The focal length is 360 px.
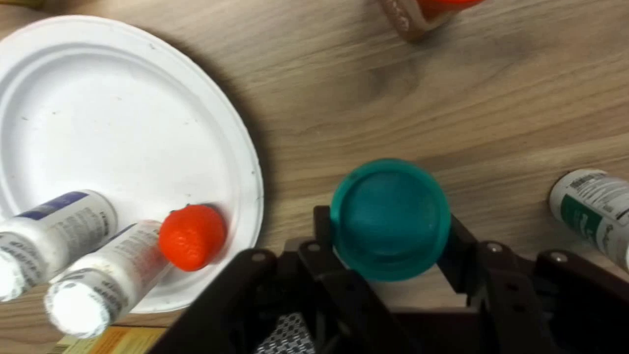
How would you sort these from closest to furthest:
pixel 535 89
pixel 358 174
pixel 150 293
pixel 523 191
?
pixel 358 174 < pixel 535 89 < pixel 523 191 < pixel 150 293

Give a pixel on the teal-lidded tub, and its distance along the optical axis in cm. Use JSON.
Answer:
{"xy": [391, 219], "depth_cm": 15.3}

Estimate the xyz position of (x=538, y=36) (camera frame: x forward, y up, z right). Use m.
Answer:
(0.215, 0.085, 0.133)

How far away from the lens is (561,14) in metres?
0.21

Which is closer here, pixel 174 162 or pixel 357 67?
pixel 357 67

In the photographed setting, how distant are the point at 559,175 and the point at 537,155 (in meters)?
0.02

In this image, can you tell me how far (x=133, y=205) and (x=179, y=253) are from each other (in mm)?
71

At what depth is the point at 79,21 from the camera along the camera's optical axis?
8.69 inches

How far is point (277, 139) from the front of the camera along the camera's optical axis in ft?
0.83

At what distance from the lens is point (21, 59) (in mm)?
234

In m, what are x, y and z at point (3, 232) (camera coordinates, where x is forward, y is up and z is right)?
(0.213, -0.031, -0.185)

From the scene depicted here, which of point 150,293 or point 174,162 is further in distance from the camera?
point 150,293

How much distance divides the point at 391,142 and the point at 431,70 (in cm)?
5.2

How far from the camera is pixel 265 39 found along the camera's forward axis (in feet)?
0.76

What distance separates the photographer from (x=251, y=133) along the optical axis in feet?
0.83

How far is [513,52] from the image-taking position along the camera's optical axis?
21.9 cm

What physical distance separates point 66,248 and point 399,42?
251 millimetres

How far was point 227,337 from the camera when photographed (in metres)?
0.09

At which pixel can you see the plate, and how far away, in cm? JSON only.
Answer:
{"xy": [123, 131], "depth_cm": 26.1}
